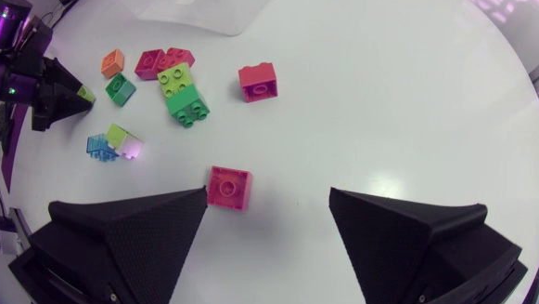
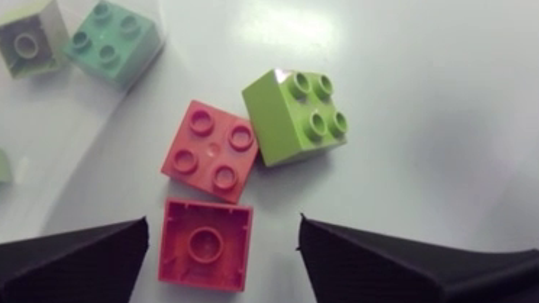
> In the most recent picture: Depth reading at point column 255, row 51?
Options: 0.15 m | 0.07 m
0.15 m
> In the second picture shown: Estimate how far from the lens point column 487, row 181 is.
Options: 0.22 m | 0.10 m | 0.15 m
0.15 m
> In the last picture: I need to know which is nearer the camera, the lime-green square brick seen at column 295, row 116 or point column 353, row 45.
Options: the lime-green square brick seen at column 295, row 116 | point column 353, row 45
the lime-green square brick seen at column 295, row 116
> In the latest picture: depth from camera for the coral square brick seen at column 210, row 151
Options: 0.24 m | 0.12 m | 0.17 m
0.12 m
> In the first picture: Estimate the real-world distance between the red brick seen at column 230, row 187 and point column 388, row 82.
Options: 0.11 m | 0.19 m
0.19 m
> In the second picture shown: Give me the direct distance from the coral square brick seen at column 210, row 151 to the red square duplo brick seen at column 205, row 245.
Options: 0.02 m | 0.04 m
0.04 m
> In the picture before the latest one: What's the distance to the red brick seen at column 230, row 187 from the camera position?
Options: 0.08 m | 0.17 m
0.17 m
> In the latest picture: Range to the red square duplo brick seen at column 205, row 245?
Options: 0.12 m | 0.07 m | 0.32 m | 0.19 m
0.12 m
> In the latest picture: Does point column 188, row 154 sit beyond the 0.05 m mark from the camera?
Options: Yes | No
Yes
